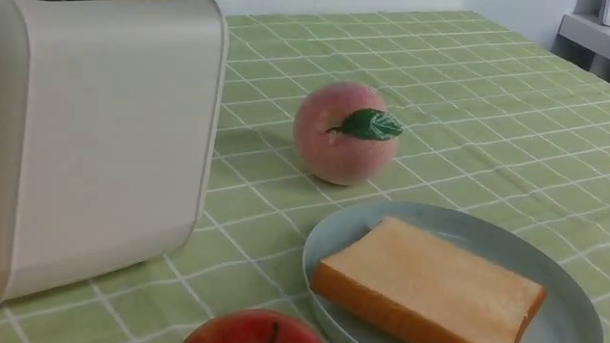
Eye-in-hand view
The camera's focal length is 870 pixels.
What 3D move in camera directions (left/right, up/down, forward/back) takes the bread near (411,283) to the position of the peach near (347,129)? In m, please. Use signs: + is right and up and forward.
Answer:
[-0.036, 0.074, 0.129]
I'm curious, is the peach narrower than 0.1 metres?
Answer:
yes
